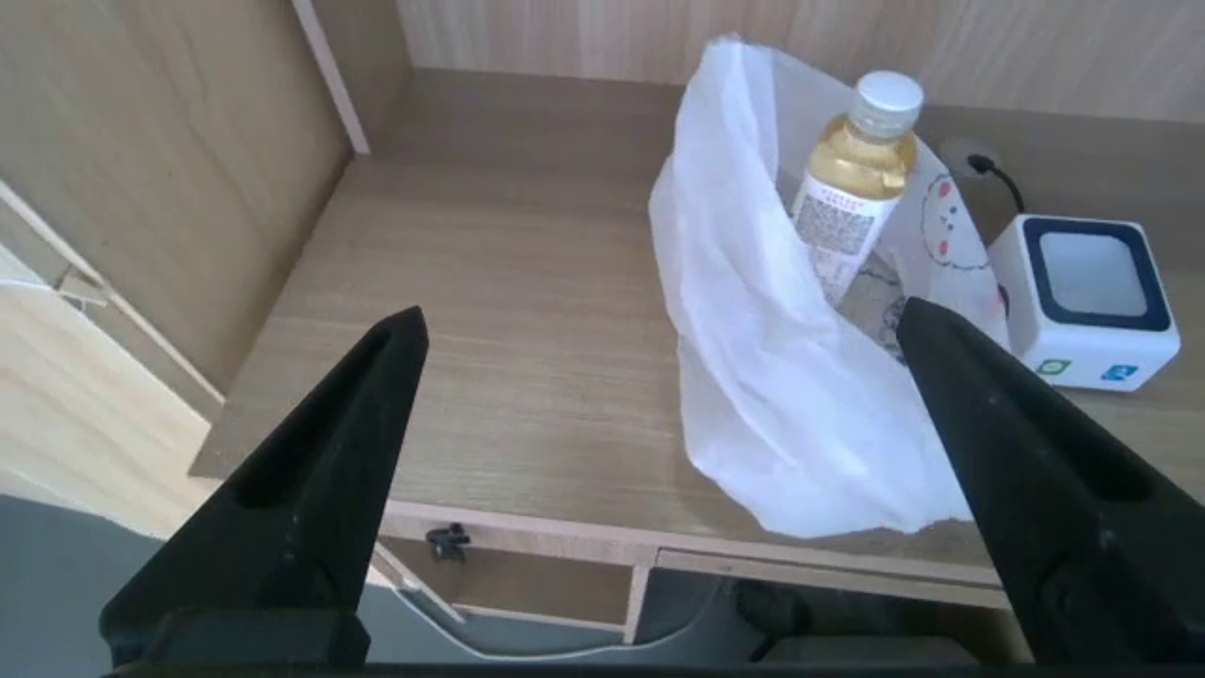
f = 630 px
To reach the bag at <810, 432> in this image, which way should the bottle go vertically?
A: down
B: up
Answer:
A
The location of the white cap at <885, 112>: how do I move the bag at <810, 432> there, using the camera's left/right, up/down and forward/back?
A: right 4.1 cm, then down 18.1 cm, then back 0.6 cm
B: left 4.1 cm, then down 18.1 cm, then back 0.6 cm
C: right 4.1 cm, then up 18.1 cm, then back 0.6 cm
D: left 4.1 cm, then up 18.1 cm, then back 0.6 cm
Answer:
C
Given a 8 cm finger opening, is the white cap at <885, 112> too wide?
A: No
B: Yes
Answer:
A
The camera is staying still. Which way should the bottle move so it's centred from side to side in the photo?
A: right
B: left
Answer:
B
